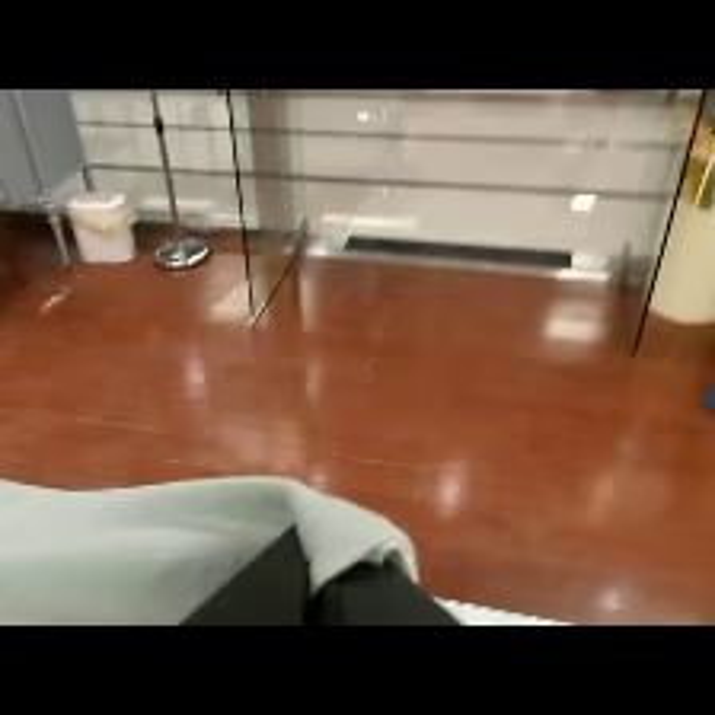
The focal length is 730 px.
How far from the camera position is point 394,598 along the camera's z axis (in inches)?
5.57

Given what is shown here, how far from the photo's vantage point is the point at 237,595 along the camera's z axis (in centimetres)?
14.2

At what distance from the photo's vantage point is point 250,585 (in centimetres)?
14.7
